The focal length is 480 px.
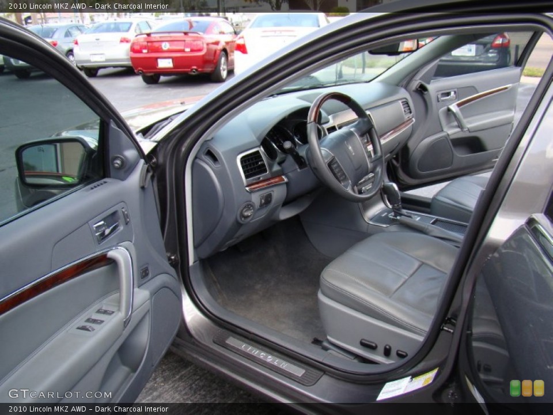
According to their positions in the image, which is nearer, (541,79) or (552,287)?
(552,287)

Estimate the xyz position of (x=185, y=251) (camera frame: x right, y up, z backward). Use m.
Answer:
(-0.38, -0.18, -2.00)

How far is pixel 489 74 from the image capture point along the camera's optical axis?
327 centimetres

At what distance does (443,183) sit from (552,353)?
3086 millimetres

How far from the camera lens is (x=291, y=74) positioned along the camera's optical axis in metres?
1.62

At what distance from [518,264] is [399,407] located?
637 mm

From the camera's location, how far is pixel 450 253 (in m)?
2.08

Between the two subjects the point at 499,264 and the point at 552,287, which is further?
the point at 499,264

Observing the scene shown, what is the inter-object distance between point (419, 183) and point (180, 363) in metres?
2.11

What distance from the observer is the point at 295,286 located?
8.90ft

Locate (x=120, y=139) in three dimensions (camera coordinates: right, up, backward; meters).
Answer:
(-0.53, 0.23, -1.63)

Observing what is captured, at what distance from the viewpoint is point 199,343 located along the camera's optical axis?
1.93 m

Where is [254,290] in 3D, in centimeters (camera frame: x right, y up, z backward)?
(-12, -45, -263)

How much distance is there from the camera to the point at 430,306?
5.78ft

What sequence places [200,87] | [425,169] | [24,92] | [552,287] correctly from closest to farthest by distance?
1. [552,287]
2. [24,92]
3. [425,169]
4. [200,87]

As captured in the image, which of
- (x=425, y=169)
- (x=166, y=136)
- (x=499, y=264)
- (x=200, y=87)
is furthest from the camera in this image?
(x=200, y=87)

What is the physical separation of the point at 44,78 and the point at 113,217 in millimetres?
456

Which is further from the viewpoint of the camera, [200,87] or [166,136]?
[200,87]

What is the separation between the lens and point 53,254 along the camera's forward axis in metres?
1.25

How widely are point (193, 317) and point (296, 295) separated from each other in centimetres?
78

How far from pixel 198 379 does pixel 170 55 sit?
830 cm

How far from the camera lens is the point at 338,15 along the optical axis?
162 centimetres

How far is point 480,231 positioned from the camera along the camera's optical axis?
3.86ft
